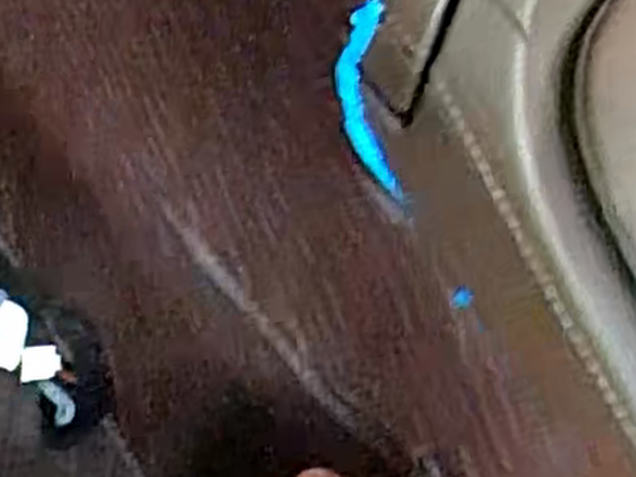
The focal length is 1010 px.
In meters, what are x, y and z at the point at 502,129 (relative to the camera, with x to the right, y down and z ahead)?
(0.049, -0.029, 0.269)

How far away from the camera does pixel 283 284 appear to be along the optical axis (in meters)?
0.428

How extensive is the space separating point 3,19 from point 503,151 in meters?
0.486

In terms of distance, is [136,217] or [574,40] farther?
[136,217]

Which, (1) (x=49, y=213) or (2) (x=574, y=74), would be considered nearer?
(2) (x=574, y=74)

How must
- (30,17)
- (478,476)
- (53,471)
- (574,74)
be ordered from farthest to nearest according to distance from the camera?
(30,17) > (53,471) > (478,476) > (574,74)

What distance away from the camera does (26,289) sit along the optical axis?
63.4 centimetres

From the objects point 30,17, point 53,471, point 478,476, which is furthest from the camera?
point 30,17

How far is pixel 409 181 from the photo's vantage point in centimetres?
31.0

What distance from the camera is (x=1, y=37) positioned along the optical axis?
0.671 meters

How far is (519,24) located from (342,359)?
176 mm

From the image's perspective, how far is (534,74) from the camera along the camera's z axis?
269 millimetres

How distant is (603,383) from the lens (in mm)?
255

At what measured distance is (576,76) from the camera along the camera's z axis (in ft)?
0.879

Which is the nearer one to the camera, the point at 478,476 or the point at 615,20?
the point at 615,20

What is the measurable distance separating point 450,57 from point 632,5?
0.166 ft

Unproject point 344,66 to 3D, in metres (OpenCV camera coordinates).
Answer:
(0.008, -0.051, 0.298)

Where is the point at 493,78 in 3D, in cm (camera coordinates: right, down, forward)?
(4.7, -4.3, 27.0)

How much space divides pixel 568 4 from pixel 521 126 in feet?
0.122

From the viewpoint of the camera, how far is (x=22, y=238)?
0.638 m

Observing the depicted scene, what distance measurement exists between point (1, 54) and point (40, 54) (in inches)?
1.00

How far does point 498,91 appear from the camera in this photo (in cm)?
27.0
